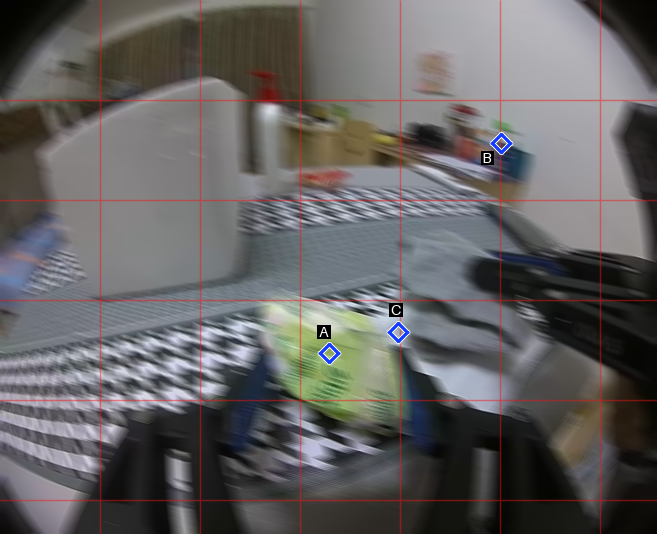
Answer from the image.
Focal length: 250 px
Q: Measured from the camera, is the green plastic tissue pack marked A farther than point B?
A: no
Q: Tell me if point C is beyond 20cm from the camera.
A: no
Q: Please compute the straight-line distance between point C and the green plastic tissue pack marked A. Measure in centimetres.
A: 6.9cm
